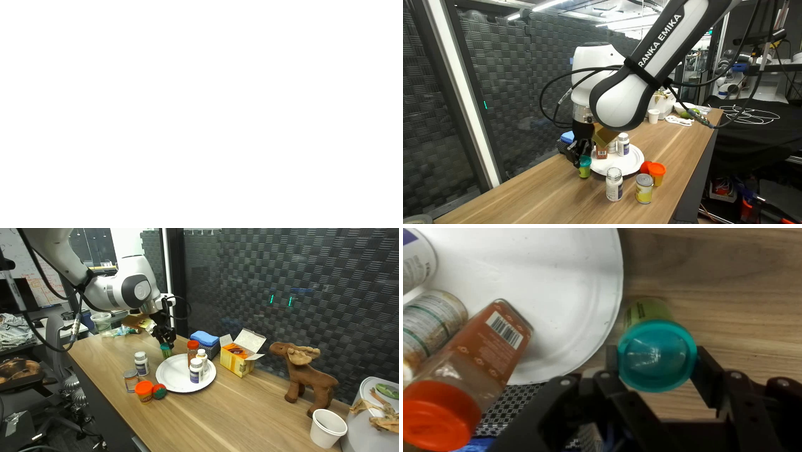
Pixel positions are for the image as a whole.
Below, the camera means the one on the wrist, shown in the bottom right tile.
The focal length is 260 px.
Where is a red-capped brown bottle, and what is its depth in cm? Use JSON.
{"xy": [498, 338], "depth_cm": 19.0}
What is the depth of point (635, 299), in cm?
21.4
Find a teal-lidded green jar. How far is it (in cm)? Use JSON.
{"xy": [648, 310], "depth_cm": 17.6}
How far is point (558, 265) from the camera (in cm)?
20.0
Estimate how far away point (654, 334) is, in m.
0.160
